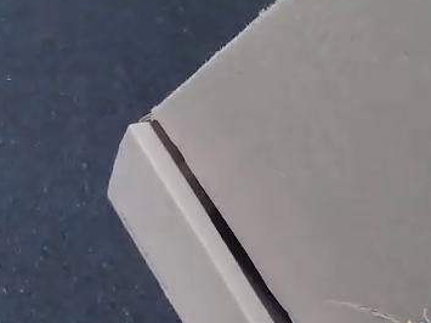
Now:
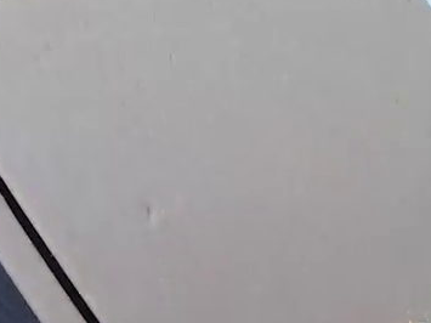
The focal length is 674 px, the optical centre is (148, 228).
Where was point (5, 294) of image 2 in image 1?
[144, 288]
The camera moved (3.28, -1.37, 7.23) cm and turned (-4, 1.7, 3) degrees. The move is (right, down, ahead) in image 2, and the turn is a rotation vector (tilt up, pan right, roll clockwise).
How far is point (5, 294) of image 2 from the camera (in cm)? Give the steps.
In image 1: (144, 288)
Lens distortion: small
Corrected for the turn = (144, 288) rotated by (4, -1.7, -3) degrees = (126, 241)
Disparity in x = 126 - 5 = 121 px
Pixels from centre = 126 - 148 = -22 px
Depth = (focal length * move right - pixels from centre * move ahead) / disparity = (674 * 3.28 - (-22) * 7.23) / 121 = (2210.72 - (-159.06)) / 121 = 2369.78 / 121 = 19.6 cm
